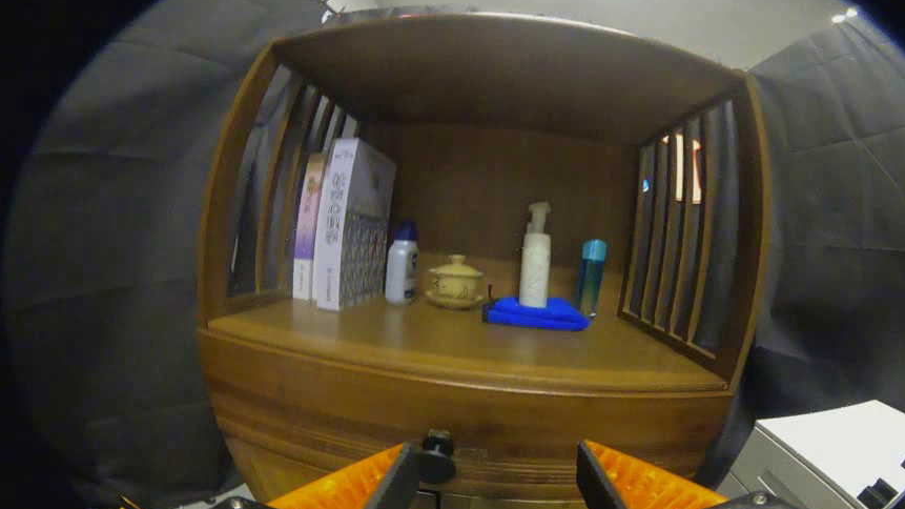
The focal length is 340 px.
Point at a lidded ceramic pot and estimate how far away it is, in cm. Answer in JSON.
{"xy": [455, 282], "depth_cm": 48.1}
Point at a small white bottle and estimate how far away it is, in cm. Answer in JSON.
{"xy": [400, 264], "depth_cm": 46.4}
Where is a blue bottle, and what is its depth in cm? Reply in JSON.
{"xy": [591, 277], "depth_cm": 50.8}
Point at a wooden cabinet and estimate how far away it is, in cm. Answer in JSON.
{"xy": [476, 405], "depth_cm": 26.4}
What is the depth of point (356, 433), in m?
0.270
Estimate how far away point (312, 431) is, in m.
0.271
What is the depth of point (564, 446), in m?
0.269
